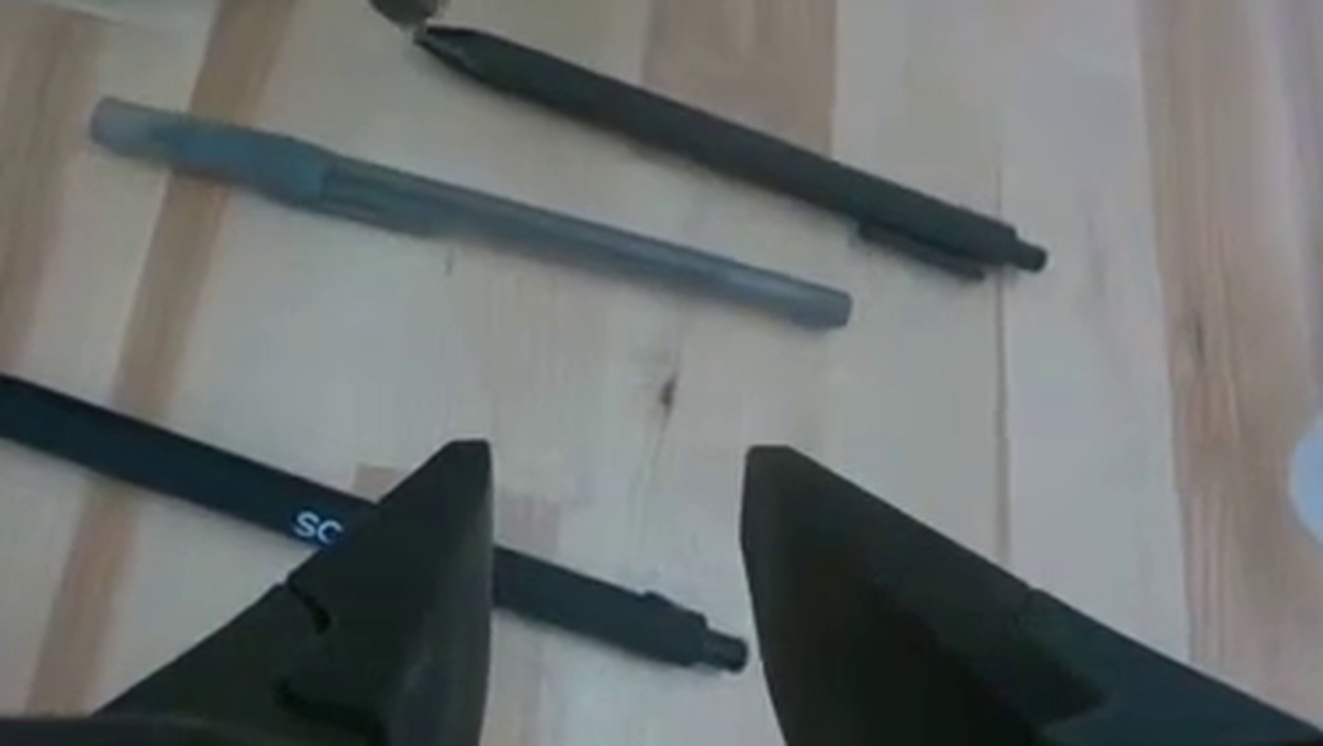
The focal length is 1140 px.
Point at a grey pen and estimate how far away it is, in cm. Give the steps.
Pixel: (295, 173)
Edge pixels: (91, 121), (848, 311)
Size in the image = √((848 − 91)² + (311 − 121)²) = 780 px
Physical size ≈ 15.2 cm
Distance from the camera = focal length × physical size ÷ size in the image = 1140 × 15.2 ÷ 780 = 22.2 cm
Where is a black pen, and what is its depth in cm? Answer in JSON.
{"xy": [47, 422], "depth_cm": 18.1}
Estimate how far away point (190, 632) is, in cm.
18.3
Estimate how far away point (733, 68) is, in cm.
25.1
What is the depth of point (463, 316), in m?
0.214
